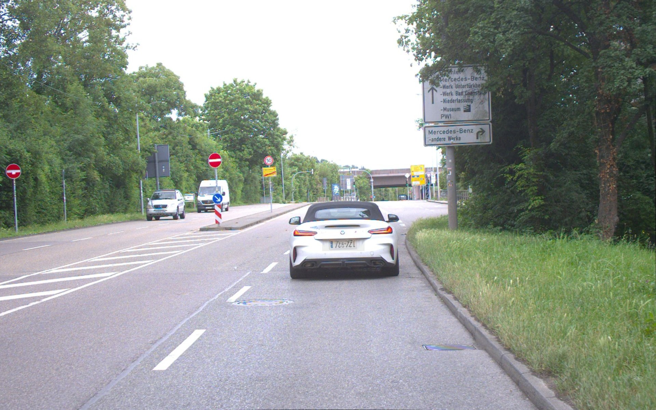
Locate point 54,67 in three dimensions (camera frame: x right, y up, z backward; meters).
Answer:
(-12.95, 6.32, -55.93)

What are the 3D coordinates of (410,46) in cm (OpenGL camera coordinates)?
(267, 483, -3697)

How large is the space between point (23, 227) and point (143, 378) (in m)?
41.7

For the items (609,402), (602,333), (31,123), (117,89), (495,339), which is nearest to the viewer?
(609,402)

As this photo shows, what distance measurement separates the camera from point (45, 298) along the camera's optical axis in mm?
17473

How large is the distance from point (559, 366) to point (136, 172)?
64.5m

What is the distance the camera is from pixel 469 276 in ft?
51.7

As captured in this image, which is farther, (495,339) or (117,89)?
(117,89)

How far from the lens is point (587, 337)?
9435 millimetres

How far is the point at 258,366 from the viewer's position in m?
10.3

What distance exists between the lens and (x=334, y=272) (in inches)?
746

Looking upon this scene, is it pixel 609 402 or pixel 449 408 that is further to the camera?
pixel 449 408

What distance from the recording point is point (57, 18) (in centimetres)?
5657

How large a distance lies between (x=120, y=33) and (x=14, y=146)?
21.4m

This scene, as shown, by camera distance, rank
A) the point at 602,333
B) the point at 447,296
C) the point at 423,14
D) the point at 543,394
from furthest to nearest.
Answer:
the point at 423,14
the point at 447,296
the point at 602,333
the point at 543,394

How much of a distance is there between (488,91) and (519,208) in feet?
11.7

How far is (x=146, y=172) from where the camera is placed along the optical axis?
2846 inches

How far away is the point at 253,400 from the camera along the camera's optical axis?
28.1 feet

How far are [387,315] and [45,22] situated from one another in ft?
150

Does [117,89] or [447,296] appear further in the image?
[117,89]

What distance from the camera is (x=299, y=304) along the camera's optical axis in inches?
626

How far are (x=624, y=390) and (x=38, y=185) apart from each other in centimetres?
4457

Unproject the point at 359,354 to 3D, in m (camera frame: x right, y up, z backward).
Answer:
(0.31, -1.43, -10.94)
